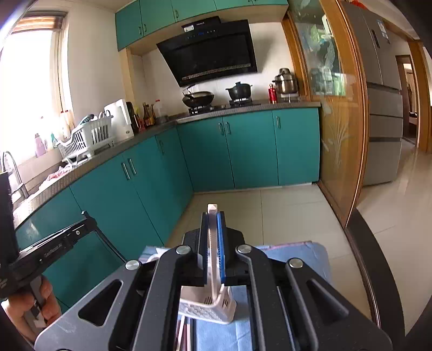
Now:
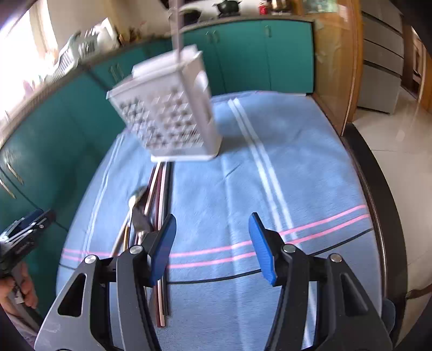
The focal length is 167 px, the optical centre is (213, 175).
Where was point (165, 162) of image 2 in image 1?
[187, 317]
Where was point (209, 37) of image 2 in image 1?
[221, 128]
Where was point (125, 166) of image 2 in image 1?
hidden
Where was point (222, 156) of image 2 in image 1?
[235, 321]
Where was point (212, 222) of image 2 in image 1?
out of view
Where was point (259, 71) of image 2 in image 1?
[267, 165]
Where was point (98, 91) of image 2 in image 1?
[111, 189]
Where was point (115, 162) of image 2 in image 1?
hidden
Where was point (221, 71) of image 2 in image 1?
[231, 165]
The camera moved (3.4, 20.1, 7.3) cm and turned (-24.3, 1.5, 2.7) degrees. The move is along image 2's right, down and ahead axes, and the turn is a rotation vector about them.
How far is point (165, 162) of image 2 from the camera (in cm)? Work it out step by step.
Same point in image 1: (187, 317)
Lens distortion: too large to triangulate
Depth ~ 29.1 cm
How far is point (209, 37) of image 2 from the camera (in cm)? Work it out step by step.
Same point in image 1: (221, 128)
Lens distortion: too large to triangulate
Depth ~ 100.2 cm
